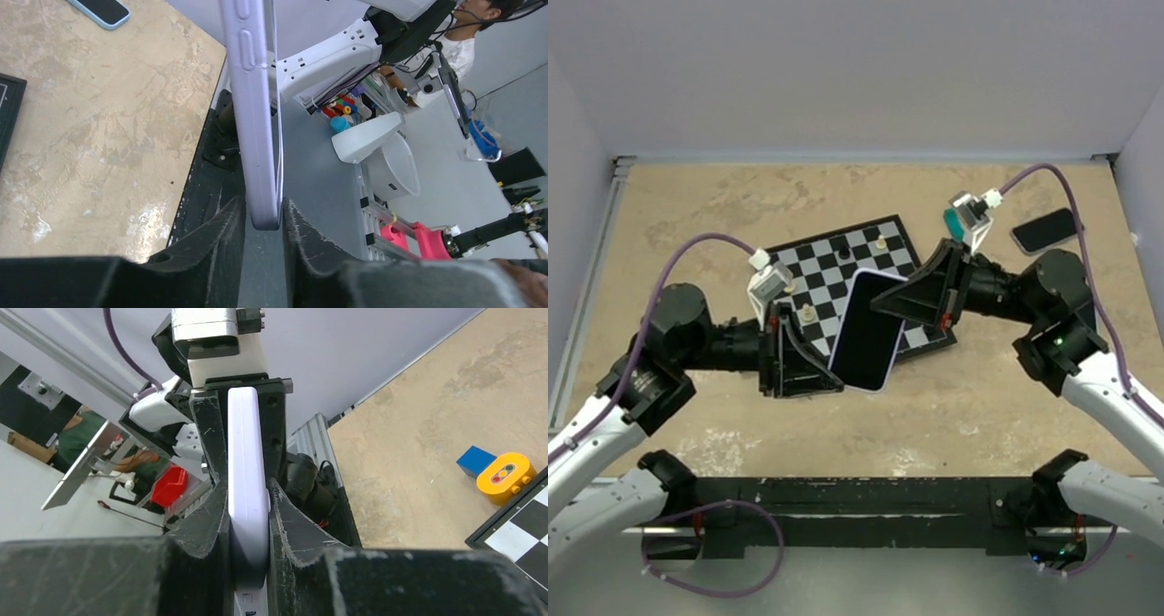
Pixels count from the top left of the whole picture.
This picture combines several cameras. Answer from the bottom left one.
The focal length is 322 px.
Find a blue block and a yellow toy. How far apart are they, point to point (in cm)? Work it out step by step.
Blue block: at (476, 461), depth ≈ 42.2 cm
Yellow toy: at (505, 476), depth ≈ 38.4 cm
Gap across the image ≈ 1.8 cm
Depth gap = 42.2 - 38.4 = 3.8 cm
Total distance = sqrt(gap across the image^2 + depth gap^2) = sqrt(1.8^2 + 3.8^2) = 4.2 cm
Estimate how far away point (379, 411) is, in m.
0.674
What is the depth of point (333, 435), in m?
0.750
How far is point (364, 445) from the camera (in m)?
0.650
